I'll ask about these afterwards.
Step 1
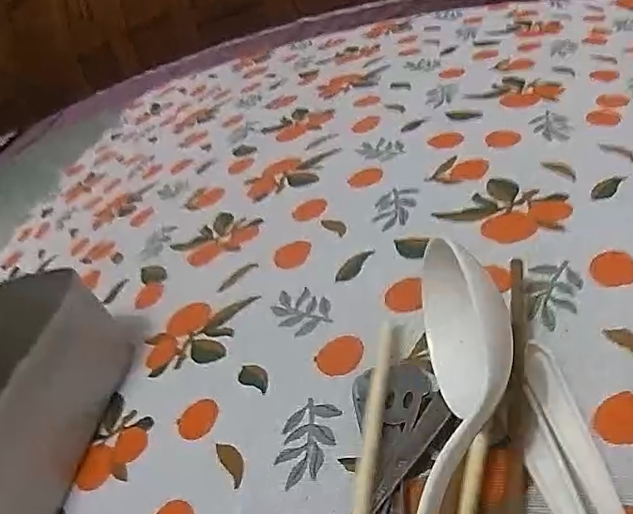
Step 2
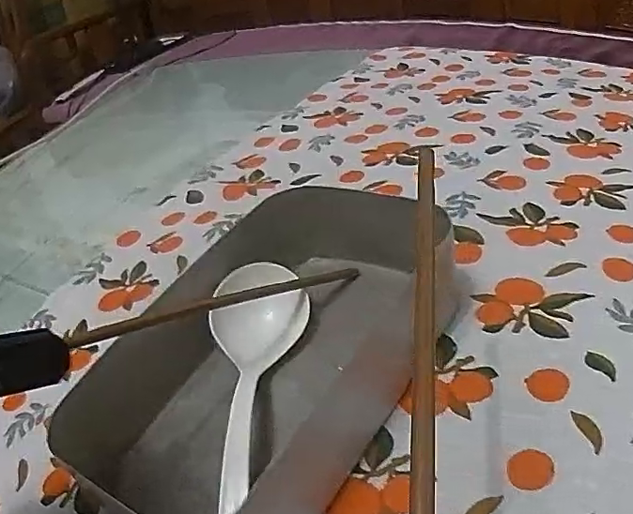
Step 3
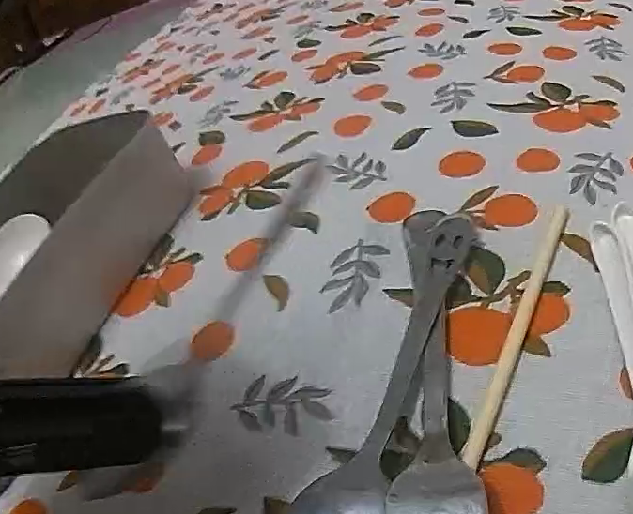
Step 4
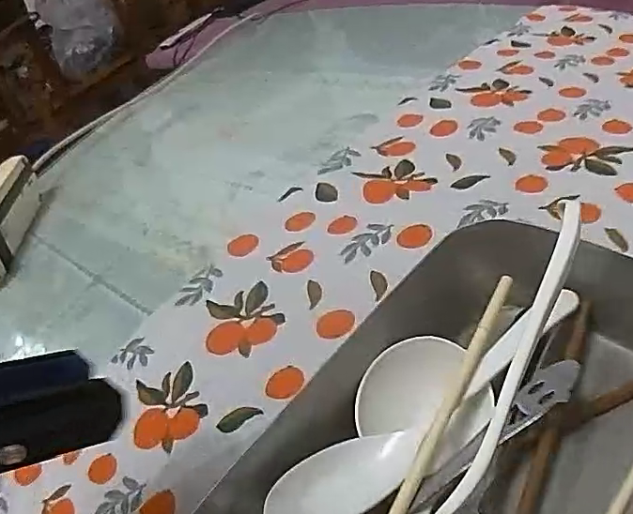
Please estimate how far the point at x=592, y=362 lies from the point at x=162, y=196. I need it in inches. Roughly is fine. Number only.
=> 16
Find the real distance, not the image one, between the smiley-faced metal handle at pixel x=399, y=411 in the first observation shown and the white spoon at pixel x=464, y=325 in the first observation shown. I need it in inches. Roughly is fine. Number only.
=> 2
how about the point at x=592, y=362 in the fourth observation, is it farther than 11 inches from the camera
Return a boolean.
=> False
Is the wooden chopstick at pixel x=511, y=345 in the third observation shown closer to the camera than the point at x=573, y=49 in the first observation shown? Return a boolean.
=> True
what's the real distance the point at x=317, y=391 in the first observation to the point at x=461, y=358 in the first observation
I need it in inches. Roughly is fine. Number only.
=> 3
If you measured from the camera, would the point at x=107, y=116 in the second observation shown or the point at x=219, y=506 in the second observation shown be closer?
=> point at x=219, y=506 in the second observation shown
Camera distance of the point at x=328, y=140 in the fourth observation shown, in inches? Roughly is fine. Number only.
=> 19
